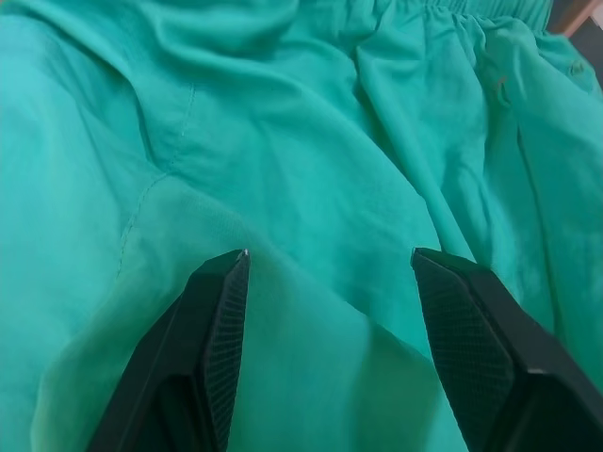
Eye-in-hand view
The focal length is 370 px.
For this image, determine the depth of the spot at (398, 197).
5.3 inches
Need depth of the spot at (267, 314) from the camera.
4.1 inches
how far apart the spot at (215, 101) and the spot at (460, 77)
4.5 inches
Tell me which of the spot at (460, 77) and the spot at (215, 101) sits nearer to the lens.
the spot at (215, 101)
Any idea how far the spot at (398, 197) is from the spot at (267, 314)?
2.6 inches
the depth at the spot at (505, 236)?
5.6 inches
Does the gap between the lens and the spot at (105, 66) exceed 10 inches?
no
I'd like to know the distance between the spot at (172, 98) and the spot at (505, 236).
5.5 inches
